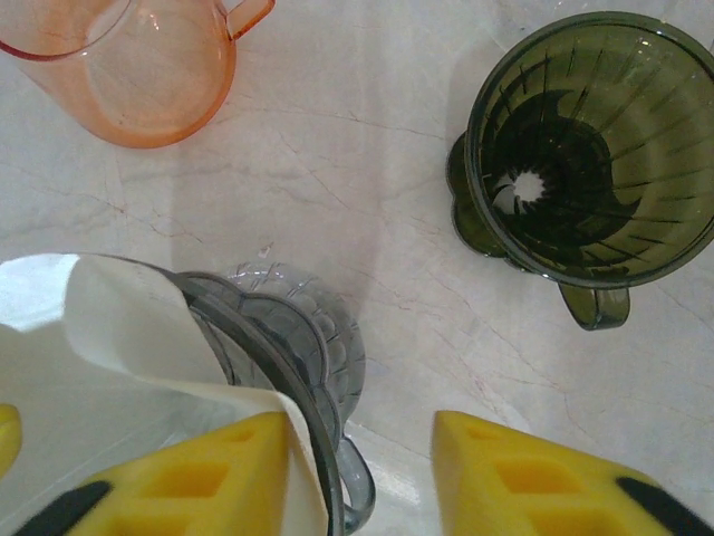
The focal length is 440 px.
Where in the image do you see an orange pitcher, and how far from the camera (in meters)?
(146,68), 0.254 meters

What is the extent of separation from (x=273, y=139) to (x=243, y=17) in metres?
0.063

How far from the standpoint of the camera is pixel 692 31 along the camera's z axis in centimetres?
24.3

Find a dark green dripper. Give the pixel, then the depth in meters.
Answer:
(591, 146), 0.216 meters

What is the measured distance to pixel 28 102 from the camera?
0.848 ft

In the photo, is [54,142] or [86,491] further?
[54,142]

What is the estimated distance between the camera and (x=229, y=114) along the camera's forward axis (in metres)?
0.254

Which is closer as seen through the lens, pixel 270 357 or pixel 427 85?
pixel 270 357

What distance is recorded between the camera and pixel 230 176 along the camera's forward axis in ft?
0.837

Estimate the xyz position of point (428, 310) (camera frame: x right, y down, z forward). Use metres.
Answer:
(0.044, 0.024, 0.252)

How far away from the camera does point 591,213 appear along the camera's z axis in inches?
8.44

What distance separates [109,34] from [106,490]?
17.1 cm

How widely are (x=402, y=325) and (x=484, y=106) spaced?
0.423 ft

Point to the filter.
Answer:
[122, 324]

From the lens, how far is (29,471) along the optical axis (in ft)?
0.344

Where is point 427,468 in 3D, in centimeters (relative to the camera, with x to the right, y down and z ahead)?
(4.4, 11.6, 25.4)

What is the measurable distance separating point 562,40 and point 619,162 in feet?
0.230

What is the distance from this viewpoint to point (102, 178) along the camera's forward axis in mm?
258

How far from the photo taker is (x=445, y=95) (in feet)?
0.818

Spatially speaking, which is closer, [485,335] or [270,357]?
[270,357]
